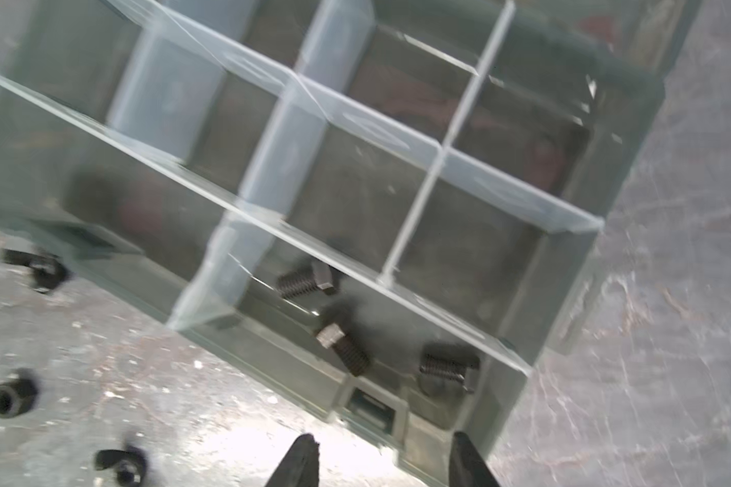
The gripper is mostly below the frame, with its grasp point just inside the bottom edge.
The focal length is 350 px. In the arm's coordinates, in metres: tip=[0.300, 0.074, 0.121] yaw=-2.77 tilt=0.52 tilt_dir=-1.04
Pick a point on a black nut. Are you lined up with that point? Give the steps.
Black nut: pixel (13, 396)
Where the gripper would land: (402, 366)
Gap right in the picture ≈ -0.248 m
Gap up in the picture ≈ -0.023 m
Picture right, in the arm's axes = (cos(yaw), sin(yaw)) = (cos(-2.77), sin(-2.77)) = (-0.932, -0.363)
Picture up, in the arm's axes = (-sin(yaw), cos(yaw)) = (0.363, -0.932)
Move = gap right × picture right + gap up × picture up = -0.248 × (-0.932, -0.363) + (-0.023) × (0.363, -0.932) = (0.223, 0.111) m
New position = tip + move = (0.300, 0.074) + (0.223, 0.111) = (0.523, 0.185) m
Distance to move = √(0.223² + 0.111²) = 0.249 m
Lined up (within 0.02 m)? 0.249 ≥ 0.02, so no
